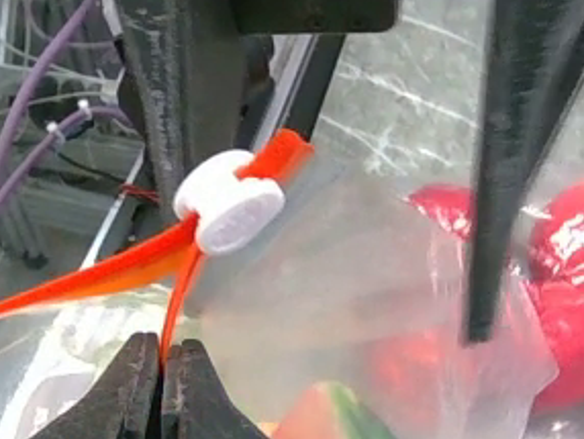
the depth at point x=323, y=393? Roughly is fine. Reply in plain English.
0.17m.
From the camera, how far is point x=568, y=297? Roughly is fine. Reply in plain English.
Somewhere near 0.45m.
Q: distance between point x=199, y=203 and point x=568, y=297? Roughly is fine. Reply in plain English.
Looks like 0.36m.
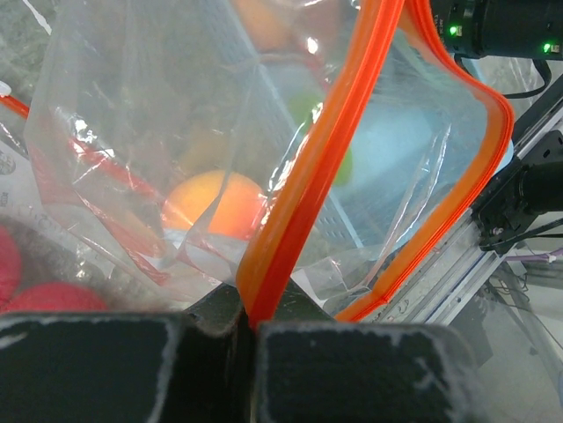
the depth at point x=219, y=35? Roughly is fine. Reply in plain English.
0.30m.
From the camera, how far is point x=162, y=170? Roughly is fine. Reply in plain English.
Somewhere near 0.30m.
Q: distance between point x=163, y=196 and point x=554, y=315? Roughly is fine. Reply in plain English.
Looks like 1.09m.
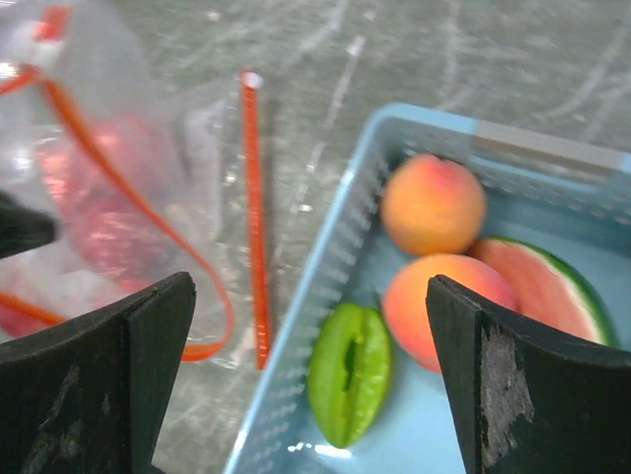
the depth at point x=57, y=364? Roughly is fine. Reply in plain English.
0.07m.
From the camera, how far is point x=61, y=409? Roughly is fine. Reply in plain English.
Somewhere near 0.07m.
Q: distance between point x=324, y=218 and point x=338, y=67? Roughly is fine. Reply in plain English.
Looks like 0.15m.
